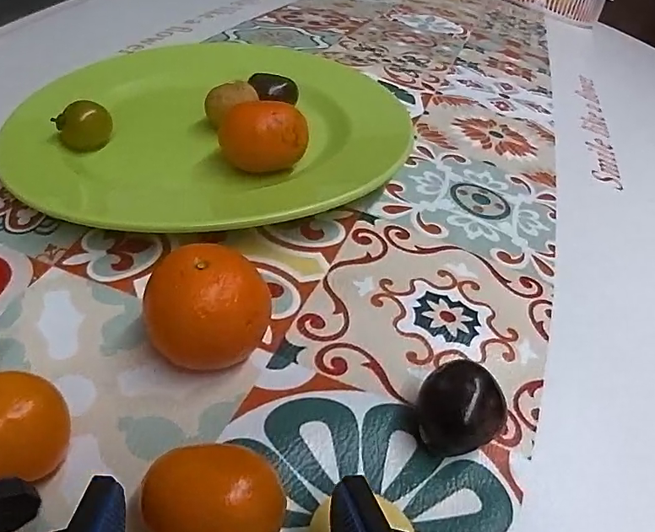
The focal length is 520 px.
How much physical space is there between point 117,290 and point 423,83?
29.1cm

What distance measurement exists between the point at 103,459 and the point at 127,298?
0.066 meters

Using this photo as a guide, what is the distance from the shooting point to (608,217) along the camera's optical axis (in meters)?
0.275

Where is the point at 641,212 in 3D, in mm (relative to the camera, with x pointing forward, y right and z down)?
(290, 202, -41)

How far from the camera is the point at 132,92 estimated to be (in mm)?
303

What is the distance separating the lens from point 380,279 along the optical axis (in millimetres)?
204

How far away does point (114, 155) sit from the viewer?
0.815ft

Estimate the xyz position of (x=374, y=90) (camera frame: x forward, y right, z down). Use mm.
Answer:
(300, 31, -105)

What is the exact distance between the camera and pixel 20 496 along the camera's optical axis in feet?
0.298

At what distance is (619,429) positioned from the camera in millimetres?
165

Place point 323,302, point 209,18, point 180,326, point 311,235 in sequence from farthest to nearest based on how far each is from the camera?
point 209,18, point 311,235, point 323,302, point 180,326

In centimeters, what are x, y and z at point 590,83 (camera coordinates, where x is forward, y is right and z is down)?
(49.1, 29.0, -20.4)

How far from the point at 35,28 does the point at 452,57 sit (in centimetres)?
43.8

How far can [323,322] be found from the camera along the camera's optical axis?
7.22 inches

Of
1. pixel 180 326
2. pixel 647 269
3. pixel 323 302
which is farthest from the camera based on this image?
pixel 647 269

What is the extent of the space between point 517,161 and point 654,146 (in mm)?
206

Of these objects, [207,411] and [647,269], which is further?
[647,269]

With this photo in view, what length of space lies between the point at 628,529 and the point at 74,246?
0.237 meters

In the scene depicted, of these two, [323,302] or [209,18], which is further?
[209,18]

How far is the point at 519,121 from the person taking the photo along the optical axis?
355 mm

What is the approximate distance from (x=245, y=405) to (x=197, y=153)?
0.148 meters

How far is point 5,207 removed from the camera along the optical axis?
216 millimetres
